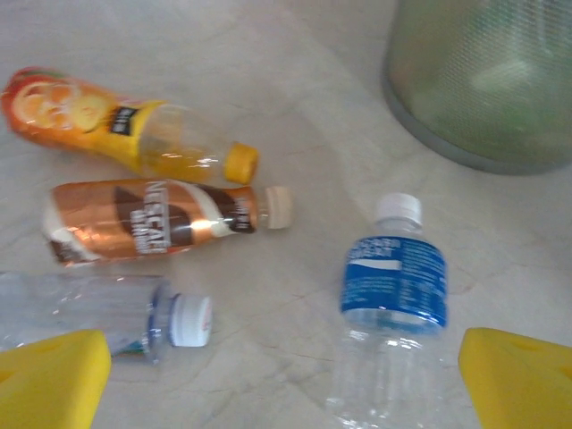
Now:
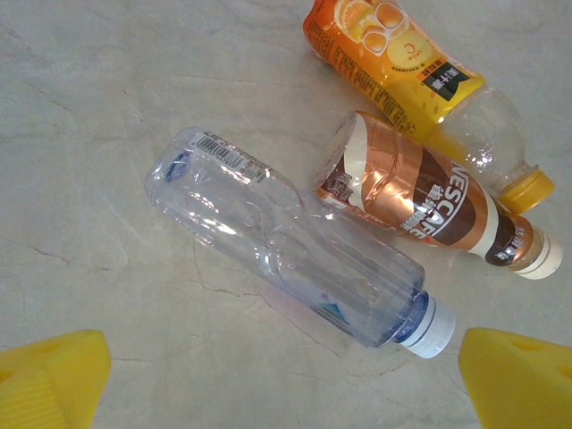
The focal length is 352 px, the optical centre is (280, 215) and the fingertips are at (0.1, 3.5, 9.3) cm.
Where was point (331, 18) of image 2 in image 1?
[19, 119]
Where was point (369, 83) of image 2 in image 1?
[84, 150]
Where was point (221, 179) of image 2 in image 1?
out of view
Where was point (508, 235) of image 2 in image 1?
[234, 208]
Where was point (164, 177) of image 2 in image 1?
out of view
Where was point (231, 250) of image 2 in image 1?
out of view
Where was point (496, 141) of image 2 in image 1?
[192, 143]
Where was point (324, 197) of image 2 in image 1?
[70, 266]
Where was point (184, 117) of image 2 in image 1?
out of view
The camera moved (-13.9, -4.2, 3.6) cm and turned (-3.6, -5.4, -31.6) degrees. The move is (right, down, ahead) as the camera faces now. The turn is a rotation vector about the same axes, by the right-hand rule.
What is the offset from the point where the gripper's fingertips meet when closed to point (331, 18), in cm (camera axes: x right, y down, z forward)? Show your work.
In image 1: (19, 119)
Lens distortion: small
With the camera's turn undone = (19, 119) rotated by (3.6, 5.4, 31.6) degrees = (149, -10)
Disparity in x = 149 - 331 = -182 px
Pixels from centre = 149 - 280 = -131 px
Depth = (focal length * move right - pixels from centre * move ahead) / disparity = (352 * (-13.9) - (-131) * 3.6) / (-182) = (-4892.8 - (-471.6)) / (-182) = -4421.2 / (-182) = 24.3 cm
Right of the camera ~ 3.5 cm
Down from the camera ~ -13.8 cm
From the fingertips = (right, down, depth) - fingertips = (3.5, -13.8, 24.3) - (0.1, 3.5, 9.3) = (3.4, -17.3, 15.0) cm
Is that point where the fingertips would close? no
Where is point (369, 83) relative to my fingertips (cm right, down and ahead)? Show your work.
In image 1: (84, 150)
Lens distortion: small
With the camera's turn undone = (84, 150) rotated by (3.6, 5.4, 31.6) degrees = (187, 48)
Disparity in x = 187 - 369 = -182 px
Pixels from centre = 187 - 280 = -93 px
Depth = (focal length * move right - pixels from centre * move ahead) / disparity = (352 * (-13.9) - (-93) * 3.6) / (-182) = (-4892.8 - (-334.8)) / (-182) = -4558 / (-182) = 25.0 cm
Right of the camera = (x - centre x) * depth / focal length = (369 - 280) * 25.0 / 352 = 6.3 cm
Down from the camera = (y - centre y) * depth / focal length = (83 - 215) * 25.0 / 352 = -9.4 cm
From the fingertips = (right, down, depth) - fingertips = (6.3, -9.4, 25.0) - (0.1, 3.5, 9.3) = (6.2, -12.9, 15.7) cm
Is that point where the fingertips would close? no
